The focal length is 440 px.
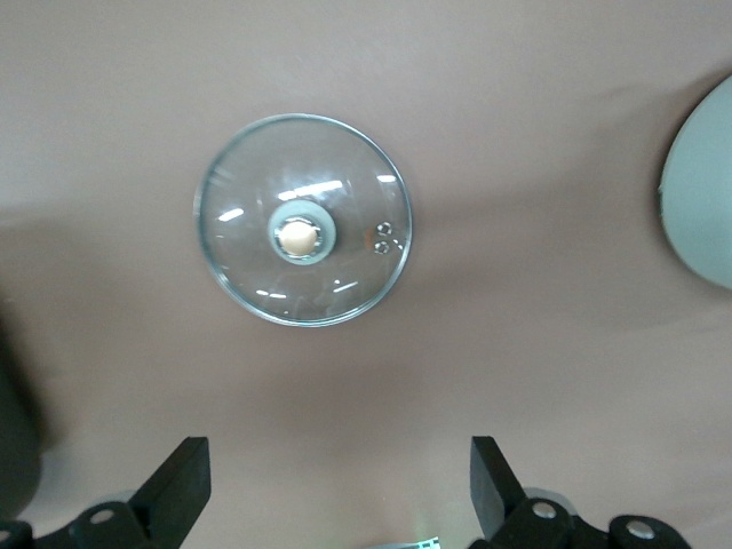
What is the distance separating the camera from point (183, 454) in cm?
13.4

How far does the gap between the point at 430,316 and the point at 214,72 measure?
1.171 ft

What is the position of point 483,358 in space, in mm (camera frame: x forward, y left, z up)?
(554, -142, -99)

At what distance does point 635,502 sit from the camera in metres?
0.63

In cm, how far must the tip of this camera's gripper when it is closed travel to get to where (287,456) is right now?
47.8

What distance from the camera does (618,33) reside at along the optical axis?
0.44 meters

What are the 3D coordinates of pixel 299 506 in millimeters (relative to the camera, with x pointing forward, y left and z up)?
(623, 100, -320)

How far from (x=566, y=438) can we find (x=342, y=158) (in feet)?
1.53

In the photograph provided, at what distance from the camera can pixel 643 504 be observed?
62.8 centimetres

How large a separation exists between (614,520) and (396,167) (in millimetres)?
421

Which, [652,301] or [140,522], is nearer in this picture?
[140,522]

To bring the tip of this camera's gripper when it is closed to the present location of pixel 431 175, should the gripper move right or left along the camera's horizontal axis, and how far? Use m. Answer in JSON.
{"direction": "right", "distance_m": 0.078}

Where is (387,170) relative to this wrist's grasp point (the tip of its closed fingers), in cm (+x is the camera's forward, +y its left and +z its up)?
(31.9, -2.9, 18.1)

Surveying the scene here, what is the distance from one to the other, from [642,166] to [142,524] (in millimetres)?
549

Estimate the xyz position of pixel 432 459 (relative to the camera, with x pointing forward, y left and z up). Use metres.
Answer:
(0.600, -0.086, -0.244)

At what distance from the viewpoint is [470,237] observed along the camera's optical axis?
0.51m

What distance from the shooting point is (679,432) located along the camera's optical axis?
591mm

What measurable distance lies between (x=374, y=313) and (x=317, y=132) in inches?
8.55

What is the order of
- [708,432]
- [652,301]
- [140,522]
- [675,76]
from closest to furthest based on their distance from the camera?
[140,522] → [675,76] → [652,301] → [708,432]

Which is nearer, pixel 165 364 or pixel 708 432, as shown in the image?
pixel 165 364

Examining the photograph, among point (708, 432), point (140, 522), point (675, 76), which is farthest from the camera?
point (708, 432)

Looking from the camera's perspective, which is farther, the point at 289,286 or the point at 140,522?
the point at 289,286

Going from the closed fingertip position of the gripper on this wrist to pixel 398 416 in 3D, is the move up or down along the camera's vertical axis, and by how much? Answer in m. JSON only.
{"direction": "down", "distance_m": 0.117}

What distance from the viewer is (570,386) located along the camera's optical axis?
1.861 ft

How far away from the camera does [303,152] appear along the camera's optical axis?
47.7cm

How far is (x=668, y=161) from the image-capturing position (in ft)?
1.53

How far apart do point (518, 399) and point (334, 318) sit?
262mm
